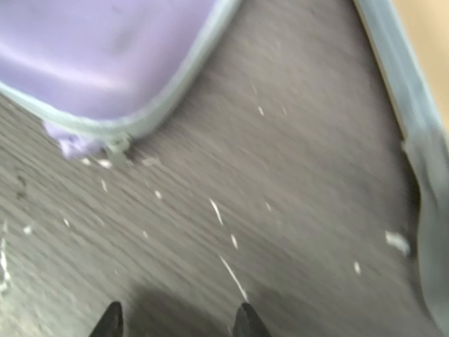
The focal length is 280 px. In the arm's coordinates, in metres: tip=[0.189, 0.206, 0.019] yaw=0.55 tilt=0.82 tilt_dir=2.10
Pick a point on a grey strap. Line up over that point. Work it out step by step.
Grey strap: pixel (447, 272)
Spot straight below the gripper: (191, 312)
Offset right in the image ≈ 0.087 m
Offset up in the image ≈ 0.014 m
Image right, in the arm's axes = (cos(yaw), sin(yaw)) = (cos(0.55), sin(0.55)) = (0.853, 0.523)
Image up, in the arm's axes = (-sin(yaw), cos(yaw)) = (-0.523, 0.853)
Move = offset right × image right + offset up × image up = 0.087 × (0.853, 0.523) + 0.014 × (-0.523, 0.853) = (0.067, 0.057) m
New position = tip + move = (0.189, 0.206) + (0.067, 0.057) = (0.256, 0.263) m
Length of the move = √(0.067² + 0.057²) = 0.088 m
Lined up to begin with (within 0.02 m)? 0.088 ≥ 0.02, so no
